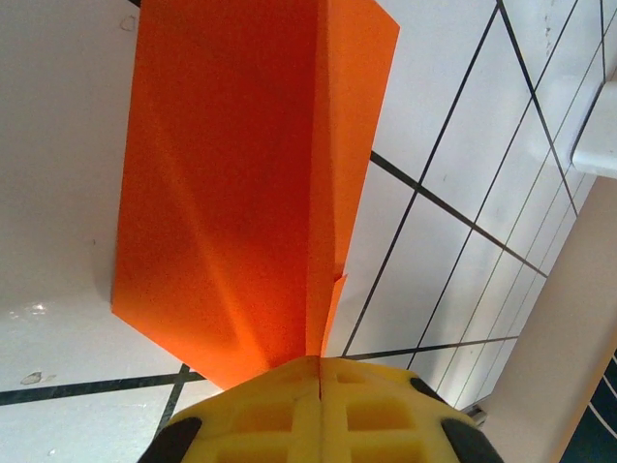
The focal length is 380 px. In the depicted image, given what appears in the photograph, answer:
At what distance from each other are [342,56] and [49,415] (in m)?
0.139

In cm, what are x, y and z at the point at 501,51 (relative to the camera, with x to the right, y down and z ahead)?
(10.6, -9.9, 21.0)

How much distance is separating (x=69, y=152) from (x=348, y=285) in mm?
131

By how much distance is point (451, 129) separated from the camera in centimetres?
20.2

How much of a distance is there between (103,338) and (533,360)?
0.681 meters

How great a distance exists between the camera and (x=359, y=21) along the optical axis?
0.130 meters

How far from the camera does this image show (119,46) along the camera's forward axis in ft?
0.274

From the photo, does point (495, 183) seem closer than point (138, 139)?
No

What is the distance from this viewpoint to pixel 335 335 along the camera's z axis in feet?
0.633

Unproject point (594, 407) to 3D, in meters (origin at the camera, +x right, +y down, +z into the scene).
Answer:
(0.422, 0.260, 0.561)

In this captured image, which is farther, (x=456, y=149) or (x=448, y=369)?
(x=448, y=369)

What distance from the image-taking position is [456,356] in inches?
14.67

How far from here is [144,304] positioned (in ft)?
0.359

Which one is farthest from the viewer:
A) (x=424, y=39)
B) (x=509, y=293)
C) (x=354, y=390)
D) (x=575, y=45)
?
(x=509, y=293)

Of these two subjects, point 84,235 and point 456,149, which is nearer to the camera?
point 84,235

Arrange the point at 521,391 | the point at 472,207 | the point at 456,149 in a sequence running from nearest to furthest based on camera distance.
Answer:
the point at 456,149, the point at 472,207, the point at 521,391

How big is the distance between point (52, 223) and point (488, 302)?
390 mm

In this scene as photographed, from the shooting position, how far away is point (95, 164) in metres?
0.088

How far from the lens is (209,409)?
6.5 centimetres

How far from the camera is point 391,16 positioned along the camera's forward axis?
140 mm

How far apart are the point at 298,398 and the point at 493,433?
720 millimetres

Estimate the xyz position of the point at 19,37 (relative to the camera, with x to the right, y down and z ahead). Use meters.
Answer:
(-0.054, -0.037, 0.072)

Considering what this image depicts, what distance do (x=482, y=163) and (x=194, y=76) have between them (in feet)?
0.679
